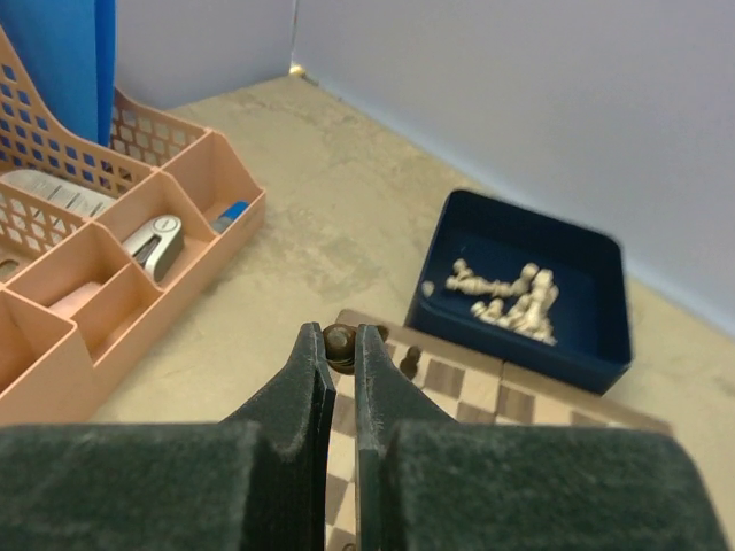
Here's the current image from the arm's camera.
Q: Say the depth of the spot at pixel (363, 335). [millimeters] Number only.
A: 128
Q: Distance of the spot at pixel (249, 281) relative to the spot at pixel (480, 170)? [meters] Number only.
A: 0.361
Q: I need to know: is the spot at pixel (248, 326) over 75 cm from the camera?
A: no
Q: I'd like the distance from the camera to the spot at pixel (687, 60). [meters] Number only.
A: 0.483
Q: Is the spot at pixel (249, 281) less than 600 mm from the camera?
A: yes
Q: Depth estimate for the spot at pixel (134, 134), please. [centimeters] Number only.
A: 51.6
